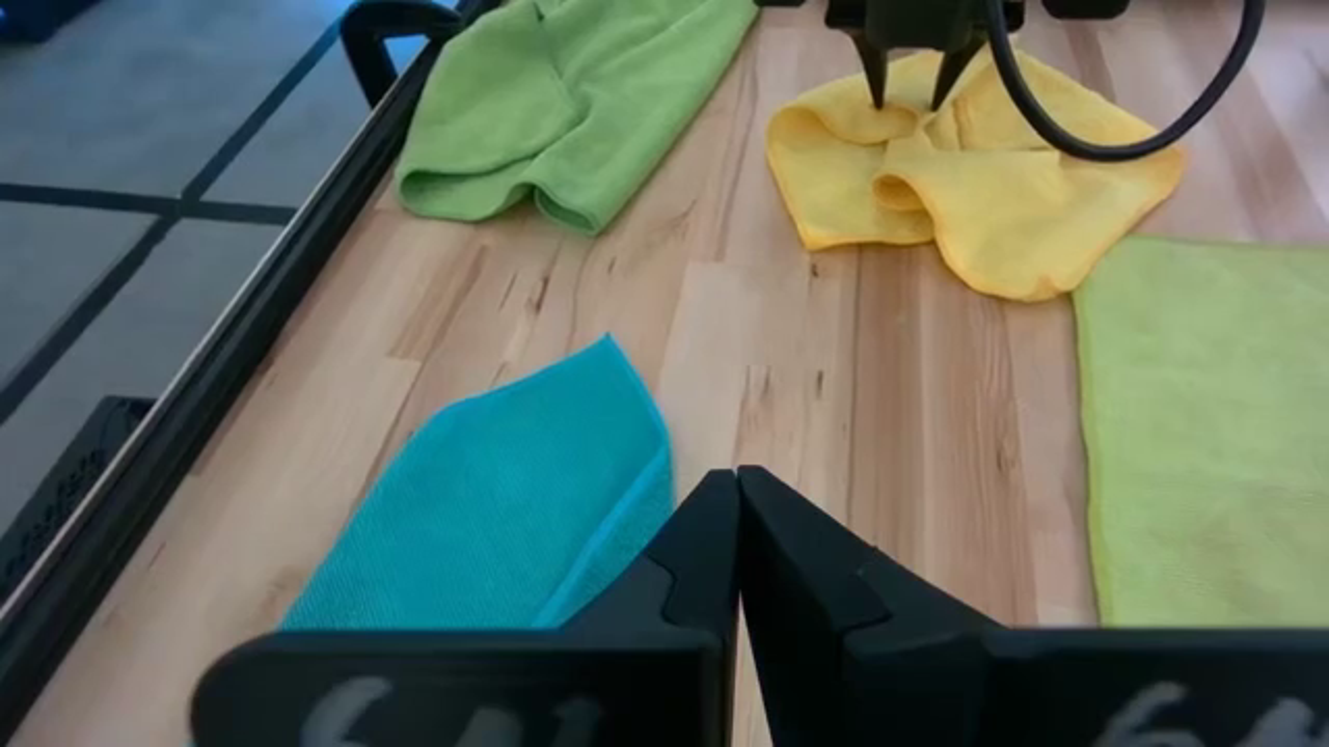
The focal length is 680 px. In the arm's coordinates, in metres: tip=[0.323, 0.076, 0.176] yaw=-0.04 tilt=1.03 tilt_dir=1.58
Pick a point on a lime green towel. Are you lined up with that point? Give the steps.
Lime green towel: at (1201, 314)
Spot straight below the gripper: (737, 735)
Gap right in the picture ≈ 0.251 m
Gap up in the picture ≈ 0.189 m
Picture right, in the arm's axes = (cos(yaw), sin(yaw)) = (cos(-0.04), sin(-0.04)) = (0.999, -0.040)
Picture up, in the arm's axes = (-sin(yaw), cos(yaw)) = (0.040, 0.999)
Move = gap right × picture right + gap up × picture up = 0.251 × (0.999, -0.040) + 0.189 × (0.040, 0.999) = (0.258, 0.179) m
New position = tip + move = (0.323, 0.076) + (0.258, 0.179) = (0.581, 0.255) m
Length of the move = √(0.258² + 0.179²) = 0.314 m
Lined up (within 0.02 m)? 0.314 ≥ 0.02, so no
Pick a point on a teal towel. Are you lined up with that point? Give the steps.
Teal towel: at (520, 501)
Spot straight below the gripper: (737, 735)
Gap right in the picture ≈ -0.093 m
Gap up in the picture ≈ 0.097 m
Picture right, in the arm's axes = (cos(yaw), sin(yaw)) = (cos(-0.04), sin(-0.04)) = (0.999, -0.040)
Picture up, in the arm's axes = (-sin(yaw), cos(yaw)) = (0.040, 0.999)
Move = gap right × picture right + gap up × picture up = -0.093 × (0.999, -0.040) + 0.097 × (0.040, 0.999) = (-0.089, 0.101) m
New position = tip + move = (0.323, 0.076) + (-0.089, 0.101) = (0.234, 0.177) m
Length of the move = √((-0.089)² + 0.101²) = 0.135 m
Lined up (within 0.02 m)? 0.135 ≥ 0.02, so no
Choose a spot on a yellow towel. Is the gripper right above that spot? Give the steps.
Yellow towel: at (902, 175)
Spot straight below the gripper: (737, 735)
Gap right in the picture ≈ 0.107 m
Gap up in the picture ≈ 0.264 m
Picture right, in the arm's axes = (cos(yaw), sin(yaw)) = (cos(-0.04), sin(-0.04)) = (0.999, -0.040)
Picture up, in the arm's axes = (-sin(yaw), cos(yaw)) = (0.040, 0.999)
Move = gap right × picture right + gap up × picture up = 0.107 × (0.999, -0.040) + 0.264 × (0.040, 0.999) = (0.117, 0.259) m
New position = tip + move = (0.323, 0.076) + (0.117, 0.259) = (0.440, 0.335) m
Length of the move = √(0.117² + 0.259²) = 0.284 m
Lined up (within 0.02 m)? 0.284 ≥ 0.02, so no
